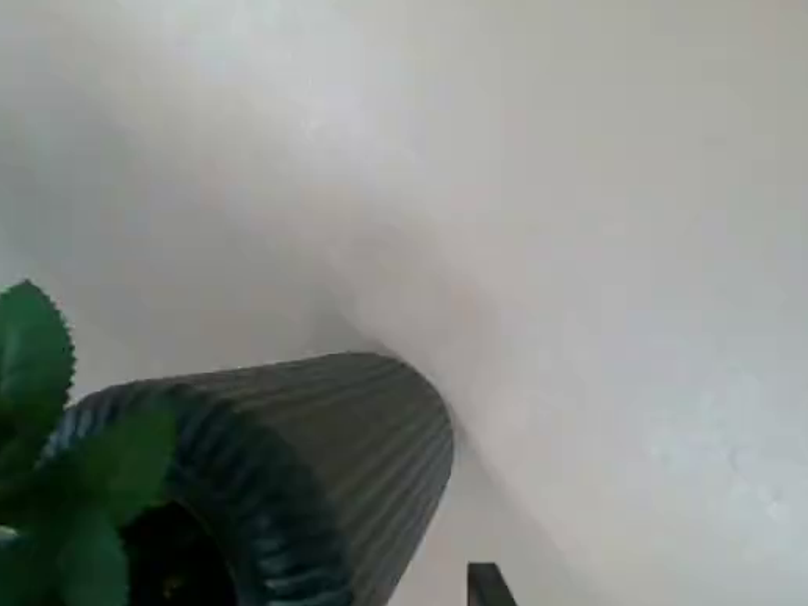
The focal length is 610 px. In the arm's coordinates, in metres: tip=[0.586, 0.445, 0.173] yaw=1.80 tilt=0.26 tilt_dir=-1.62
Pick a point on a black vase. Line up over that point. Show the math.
Black vase: pixel (310, 470)
Where the gripper would land: (319, 575)
Gap right in the image ≈ -0.002 m
Gap up in the image ≈ 0.027 m
Image right, in the arm's axes = (cos(yaw), sin(yaw)) = (cos(1.80), sin(1.80)) = (-0.227, 0.974)
Image up, in the arm's axes = (-sin(yaw), cos(yaw)) = (-0.974, -0.227)
Move = gap right * image right + gap up * image up = -0.002 * (-0.227, 0.974) + 0.027 * (-0.974, -0.227) = (-0.026, -0.008) m
Goal = tip + move = (0.586, 0.445) + (-0.026, -0.008) = (0.560, 0.437) m
Length of the move = sqrt((-0.026)^2 + (-0.008)^2) = 0.027 m
Already lined up (within 0.02 m)? 0.027 >= 0.02, so no
